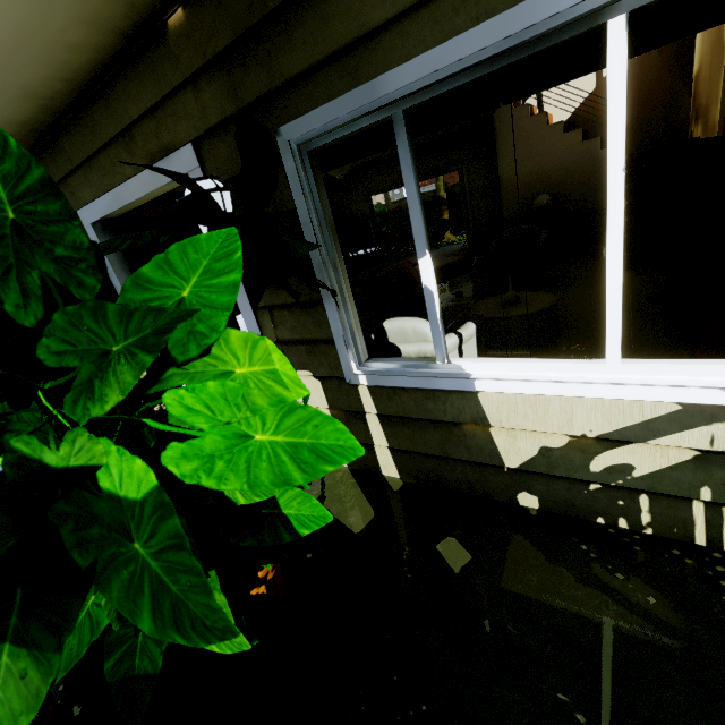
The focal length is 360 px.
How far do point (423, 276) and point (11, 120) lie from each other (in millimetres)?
3064

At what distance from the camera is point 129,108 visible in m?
2.22

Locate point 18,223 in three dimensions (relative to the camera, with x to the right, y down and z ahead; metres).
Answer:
(-0.53, -0.21, 0.56)

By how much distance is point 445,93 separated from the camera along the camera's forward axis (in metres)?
1.39

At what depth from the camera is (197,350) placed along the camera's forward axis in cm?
68

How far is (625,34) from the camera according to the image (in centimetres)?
107

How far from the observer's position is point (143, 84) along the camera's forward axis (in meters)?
2.09

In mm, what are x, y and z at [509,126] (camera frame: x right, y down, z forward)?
(2798, -4505, 6914)

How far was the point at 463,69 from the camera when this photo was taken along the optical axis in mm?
1289

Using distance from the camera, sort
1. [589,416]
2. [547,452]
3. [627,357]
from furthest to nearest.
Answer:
1. [627,357]
2. [547,452]
3. [589,416]

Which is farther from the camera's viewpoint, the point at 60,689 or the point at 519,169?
the point at 519,169

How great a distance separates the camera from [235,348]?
2.41 ft

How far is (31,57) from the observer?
74.8 inches

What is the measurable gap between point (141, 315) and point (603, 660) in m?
1.80

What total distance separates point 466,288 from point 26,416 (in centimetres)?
648

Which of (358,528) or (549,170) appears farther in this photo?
(549,170)

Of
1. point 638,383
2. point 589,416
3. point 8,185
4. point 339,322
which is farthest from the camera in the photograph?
point 339,322

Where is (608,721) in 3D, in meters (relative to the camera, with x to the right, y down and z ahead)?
(0.78, 1.13, 1.15)

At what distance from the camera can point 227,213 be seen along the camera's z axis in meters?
1.19

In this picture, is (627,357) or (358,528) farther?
(627,357)

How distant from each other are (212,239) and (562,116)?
8981 mm

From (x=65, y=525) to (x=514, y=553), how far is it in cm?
181

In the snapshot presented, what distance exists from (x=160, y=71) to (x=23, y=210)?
2.05 m
